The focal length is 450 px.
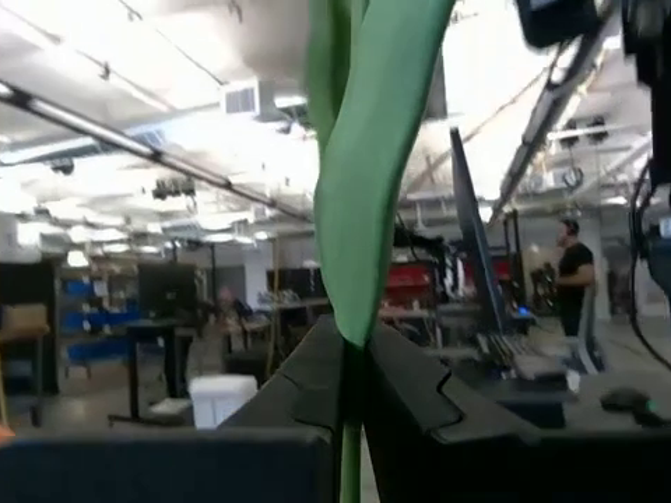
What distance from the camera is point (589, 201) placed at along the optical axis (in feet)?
16.58

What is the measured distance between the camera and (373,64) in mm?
78

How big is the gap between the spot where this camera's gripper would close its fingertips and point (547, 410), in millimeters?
843

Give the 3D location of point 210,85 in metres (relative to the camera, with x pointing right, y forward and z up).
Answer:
(-1.075, 3.826, 1.418)

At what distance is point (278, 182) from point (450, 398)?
5.42 metres

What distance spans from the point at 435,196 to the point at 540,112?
6.013 feet

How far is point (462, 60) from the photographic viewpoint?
3414 mm

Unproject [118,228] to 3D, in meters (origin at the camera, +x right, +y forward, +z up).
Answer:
(-2.546, 5.150, 0.270)

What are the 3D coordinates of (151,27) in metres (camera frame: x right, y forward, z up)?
(-1.272, 3.054, 1.551)

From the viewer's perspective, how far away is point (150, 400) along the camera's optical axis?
4243mm

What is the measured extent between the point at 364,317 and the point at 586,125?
225.56 inches

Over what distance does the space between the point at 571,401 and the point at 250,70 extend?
11.492 ft

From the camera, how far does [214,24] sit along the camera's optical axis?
10.079 feet

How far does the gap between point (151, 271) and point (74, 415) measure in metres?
1.51

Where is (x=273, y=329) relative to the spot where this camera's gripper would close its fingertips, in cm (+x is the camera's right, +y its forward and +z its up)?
(-71.7, 500.5, -86.2)

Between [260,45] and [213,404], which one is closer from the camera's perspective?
[213,404]

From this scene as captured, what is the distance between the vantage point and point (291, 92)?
3776 millimetres

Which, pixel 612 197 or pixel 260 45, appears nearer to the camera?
pixel 260 45

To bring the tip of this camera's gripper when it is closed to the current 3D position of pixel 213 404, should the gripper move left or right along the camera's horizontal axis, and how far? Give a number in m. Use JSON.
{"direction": "left", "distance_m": 0.782}

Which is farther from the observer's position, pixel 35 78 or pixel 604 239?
pixel 604 239

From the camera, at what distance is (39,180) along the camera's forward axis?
4931 millimetres

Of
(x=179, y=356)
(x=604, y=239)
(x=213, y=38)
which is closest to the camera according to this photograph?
(x=213, y=38)

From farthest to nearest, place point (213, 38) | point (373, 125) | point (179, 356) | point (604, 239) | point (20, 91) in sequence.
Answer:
point (604, 239), point (179, 356), point (213, 38), point (20, 91), point (373, 125)

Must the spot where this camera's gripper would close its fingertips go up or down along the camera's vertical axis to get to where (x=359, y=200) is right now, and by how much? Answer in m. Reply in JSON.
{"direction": "up", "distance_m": 0.029}

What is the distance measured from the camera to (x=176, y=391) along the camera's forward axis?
13.863 feet

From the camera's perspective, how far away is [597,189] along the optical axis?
5.06 m

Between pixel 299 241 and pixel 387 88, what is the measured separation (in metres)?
5.41
